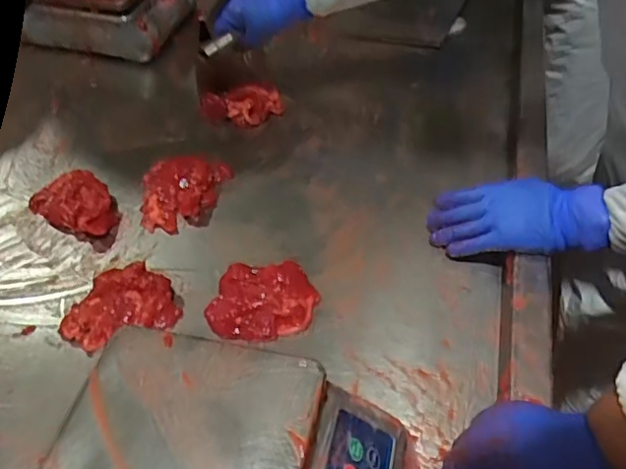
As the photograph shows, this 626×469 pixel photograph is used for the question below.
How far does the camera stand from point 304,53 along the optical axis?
1005 millimetres

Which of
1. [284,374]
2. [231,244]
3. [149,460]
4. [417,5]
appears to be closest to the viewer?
[149,460]

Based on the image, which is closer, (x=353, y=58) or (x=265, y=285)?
(x=265, y=285)

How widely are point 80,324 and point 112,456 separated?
0.264m

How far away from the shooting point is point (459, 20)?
0.952 metres

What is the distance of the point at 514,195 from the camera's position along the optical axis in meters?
0.608

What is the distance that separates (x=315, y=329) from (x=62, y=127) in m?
0.567

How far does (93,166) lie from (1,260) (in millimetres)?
205

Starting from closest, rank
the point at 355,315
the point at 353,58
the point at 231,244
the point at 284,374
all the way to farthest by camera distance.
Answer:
the point at 284,374 → the point at 355,315 → the point at 231,244 → the point at 353,58

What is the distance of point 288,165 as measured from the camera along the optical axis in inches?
31.89

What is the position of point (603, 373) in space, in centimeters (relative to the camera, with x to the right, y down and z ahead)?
(44.8, 21.5, 87.6)

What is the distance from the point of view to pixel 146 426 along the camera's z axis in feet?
1.399

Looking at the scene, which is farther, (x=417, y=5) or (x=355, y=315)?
(x=417, y=5)

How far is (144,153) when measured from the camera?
2.823 ft

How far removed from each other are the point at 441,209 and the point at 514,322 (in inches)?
6.62

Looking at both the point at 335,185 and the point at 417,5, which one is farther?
the point at 417,5

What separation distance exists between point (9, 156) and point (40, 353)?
38.6 cm

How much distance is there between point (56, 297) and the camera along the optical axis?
2.251 feet

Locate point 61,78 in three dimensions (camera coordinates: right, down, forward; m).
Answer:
(-0.447, -0.277, 1.010)

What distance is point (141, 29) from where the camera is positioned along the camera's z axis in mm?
1012

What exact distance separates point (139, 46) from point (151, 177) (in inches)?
13.79

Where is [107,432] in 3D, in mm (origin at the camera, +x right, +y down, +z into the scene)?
(-153, 148, 425)

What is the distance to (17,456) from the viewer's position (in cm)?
55.7
